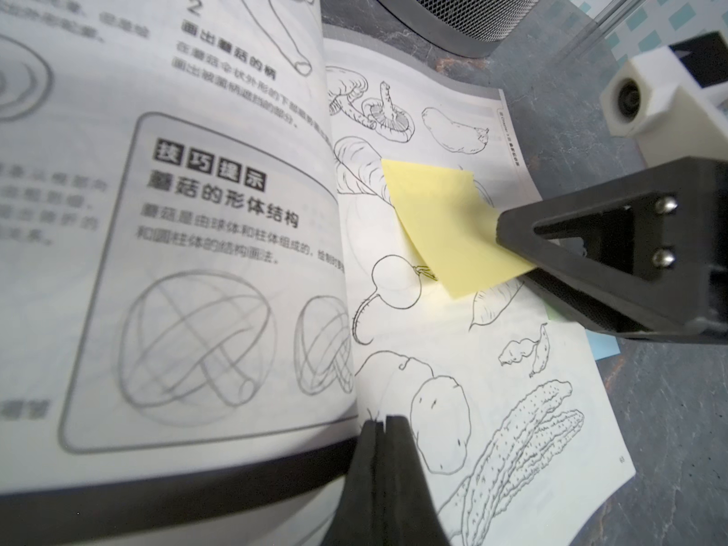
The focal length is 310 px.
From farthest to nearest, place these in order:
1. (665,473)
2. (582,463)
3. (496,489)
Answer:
(665,473) → (582,463) → (496,489)

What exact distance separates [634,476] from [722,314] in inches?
5.50

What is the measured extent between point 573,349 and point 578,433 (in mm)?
45

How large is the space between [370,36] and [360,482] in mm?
243

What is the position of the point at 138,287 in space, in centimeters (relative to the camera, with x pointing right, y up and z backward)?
(-4.6, -0.3, -6.6)

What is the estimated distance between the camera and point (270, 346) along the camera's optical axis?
78 millimetres

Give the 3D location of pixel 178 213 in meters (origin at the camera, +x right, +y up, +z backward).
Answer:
(-0.042, 0.013, -0.072)

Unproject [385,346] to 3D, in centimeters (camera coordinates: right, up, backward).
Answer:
(1.0, -2.9, -12.7)

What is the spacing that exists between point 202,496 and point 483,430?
11.6cm

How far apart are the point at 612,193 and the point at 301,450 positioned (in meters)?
0.156

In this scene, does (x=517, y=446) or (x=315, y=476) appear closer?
(x=315, y=476)

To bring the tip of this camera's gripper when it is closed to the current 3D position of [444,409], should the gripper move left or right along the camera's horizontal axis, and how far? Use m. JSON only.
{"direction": "right", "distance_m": 0.030}

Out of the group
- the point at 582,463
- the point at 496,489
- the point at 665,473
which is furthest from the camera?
the point at 665,473

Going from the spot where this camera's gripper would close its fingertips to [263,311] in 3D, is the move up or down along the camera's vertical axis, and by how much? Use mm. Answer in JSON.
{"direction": "up", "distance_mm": 39}

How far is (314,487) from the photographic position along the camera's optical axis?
0.078m

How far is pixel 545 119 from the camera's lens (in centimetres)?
30.6

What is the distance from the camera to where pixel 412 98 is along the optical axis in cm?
18.9

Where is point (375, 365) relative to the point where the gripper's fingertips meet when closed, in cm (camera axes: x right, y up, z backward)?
(0.0, 1.4, -2.7)

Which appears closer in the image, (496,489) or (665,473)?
(496,489)

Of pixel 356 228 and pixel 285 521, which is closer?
pixel 285 521

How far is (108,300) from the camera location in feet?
0.207

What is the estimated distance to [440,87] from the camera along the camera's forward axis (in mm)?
212

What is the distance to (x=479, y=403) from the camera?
0.140 metres

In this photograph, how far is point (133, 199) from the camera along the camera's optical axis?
0.226ft

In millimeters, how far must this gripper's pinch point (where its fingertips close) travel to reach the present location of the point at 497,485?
74

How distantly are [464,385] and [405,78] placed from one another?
0.175 meters

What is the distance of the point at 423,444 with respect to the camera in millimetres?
121
